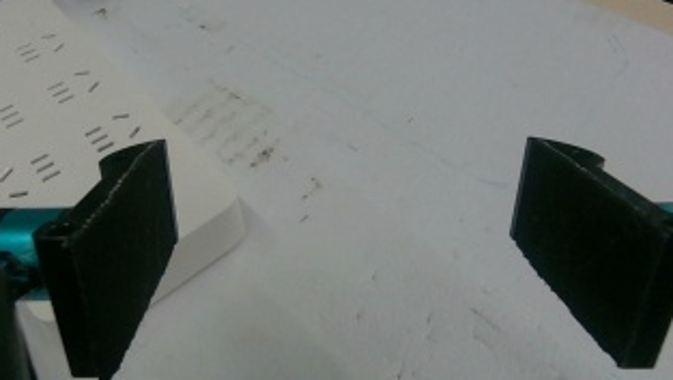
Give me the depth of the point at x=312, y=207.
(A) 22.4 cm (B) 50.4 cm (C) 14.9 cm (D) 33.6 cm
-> (A) 22.4 cm
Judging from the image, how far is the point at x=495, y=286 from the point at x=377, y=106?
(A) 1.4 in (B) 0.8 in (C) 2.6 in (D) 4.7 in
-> (D) 4.7 in
